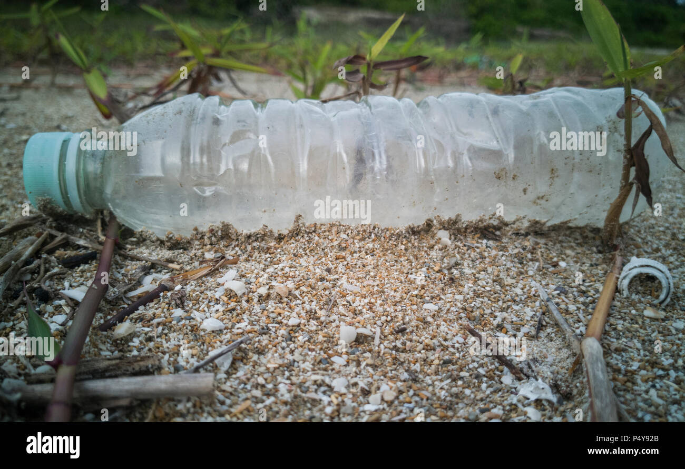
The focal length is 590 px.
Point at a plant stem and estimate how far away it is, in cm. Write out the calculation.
Position in the image: (80, 332)
Edges: (51, 420), (115, 219)
Apparent size = sqrt((115 - 51)^2 + (420 - 219)^2) = 211 px
Physical size ≈ 5.5 cm
Distance = focal length * physical size / apparent size = 590 * 5.5 / 211 = 15.4 cm
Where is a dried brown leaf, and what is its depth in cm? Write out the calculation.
Position in the image: (642, 166)
Edges: (632, 216), (649, 125)
Apparent size = sqrt((649 - 632)^2 + (216 - 125)^2) = 93 px
Physical size ≈ 3.0 cm
Distance = focal length * physical size / apparent size = 590 * 3.0 / 93 = 19.0 cm
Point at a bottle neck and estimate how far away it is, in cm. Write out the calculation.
Position in the image: (82, 176)
Edges: (77, 133), (86, 214)
Apparent size = sqrt((86 - 77)^2 + (214 - 133)^2) = 81 px
Physical size ≈ 2.9 cm
Distance = focal length * physical size / apparent size = 590 * 2.9 / 81 = 21.1 cm
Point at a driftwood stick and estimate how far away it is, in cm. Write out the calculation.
Position in the image: (127, 388)
Edges: (10, 392), (213, 382)
Apparent size = sqrt((213 - 10)^2 + (392 - 382)^2) = 203 px
Physical size ≈ 4.9 cm
Distance = focal length * physical size / apparent size = 590 * 4.9 / 203 = 14.2 cm
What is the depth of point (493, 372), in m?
0.163
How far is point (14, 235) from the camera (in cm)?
21.1
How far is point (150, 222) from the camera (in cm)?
21.9
